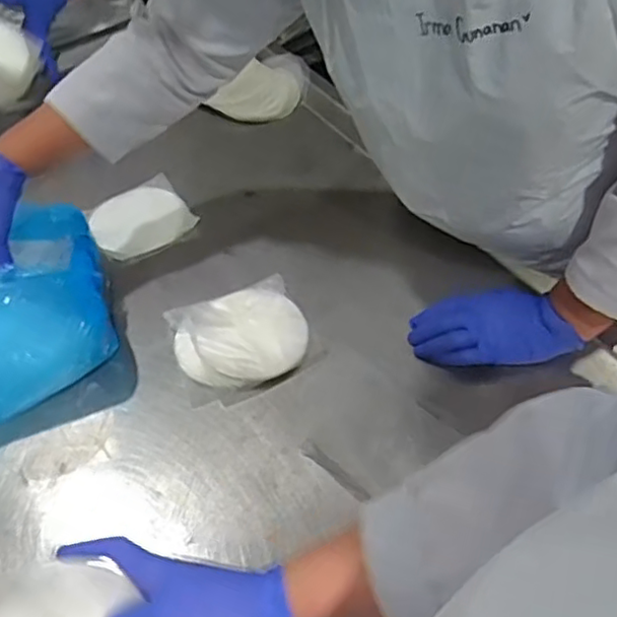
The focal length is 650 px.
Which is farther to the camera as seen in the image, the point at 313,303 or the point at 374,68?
the point at 313,303

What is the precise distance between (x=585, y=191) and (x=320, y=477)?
37.7cm

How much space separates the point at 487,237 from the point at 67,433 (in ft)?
1.625

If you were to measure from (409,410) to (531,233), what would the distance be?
8.73 inches

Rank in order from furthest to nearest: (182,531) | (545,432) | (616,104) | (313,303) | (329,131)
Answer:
(329,131), (313,303), (182,531), (616,104), (545,432)

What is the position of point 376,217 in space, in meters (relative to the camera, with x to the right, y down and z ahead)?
(0.091, -0.121, 0.869)

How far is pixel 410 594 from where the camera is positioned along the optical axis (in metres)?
0.403

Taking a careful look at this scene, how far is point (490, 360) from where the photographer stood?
28.14 inches

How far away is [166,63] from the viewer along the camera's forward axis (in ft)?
2.357

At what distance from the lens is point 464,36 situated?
505 millimetres

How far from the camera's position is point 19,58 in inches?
38.27

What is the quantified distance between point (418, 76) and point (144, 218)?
44.6 cm

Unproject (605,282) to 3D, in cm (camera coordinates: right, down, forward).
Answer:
(28.1, -2.4, 61.8)

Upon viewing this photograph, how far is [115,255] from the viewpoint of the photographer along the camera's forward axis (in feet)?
2.775

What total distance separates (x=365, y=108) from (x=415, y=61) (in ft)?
0.285

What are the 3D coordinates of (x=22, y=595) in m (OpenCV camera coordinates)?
(-0.185, 0.186, 0.424)

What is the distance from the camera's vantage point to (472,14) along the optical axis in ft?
1.605

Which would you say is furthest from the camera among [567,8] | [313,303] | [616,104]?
[313,303]

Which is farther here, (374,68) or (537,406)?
(374,68)

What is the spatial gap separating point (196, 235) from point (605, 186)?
19.60 inches

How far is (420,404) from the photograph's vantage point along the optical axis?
0.671m

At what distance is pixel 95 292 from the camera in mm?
722

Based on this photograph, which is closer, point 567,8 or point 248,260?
point 567,8
